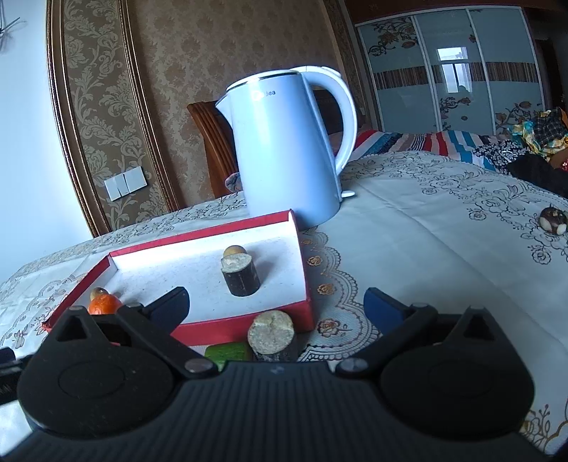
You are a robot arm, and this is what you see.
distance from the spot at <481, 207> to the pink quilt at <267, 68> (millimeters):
can't see any pink quilt
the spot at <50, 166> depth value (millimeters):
744
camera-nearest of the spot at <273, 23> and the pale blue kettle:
pale blue kettle
